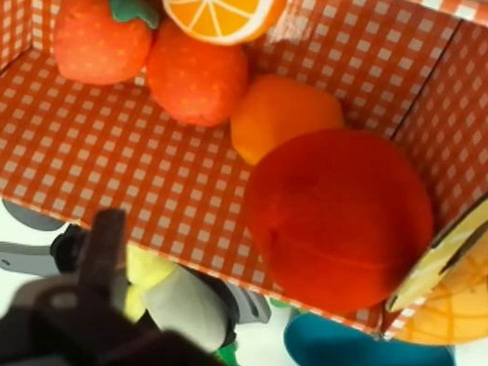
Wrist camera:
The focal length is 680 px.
- Trimming the image from the bottom edge upward, which of the round red-orange plush toy at (339, 218) or the small orange toy at (288, 112) stays visible longer?
- the small orange toy
- A scanner reads this picture one horizontal line at a time, beginning with the top line. Which of the round red-orange plush toy at (339, 218) or the small orange toy at (288, 112) does it reach first?
- the small orange toy
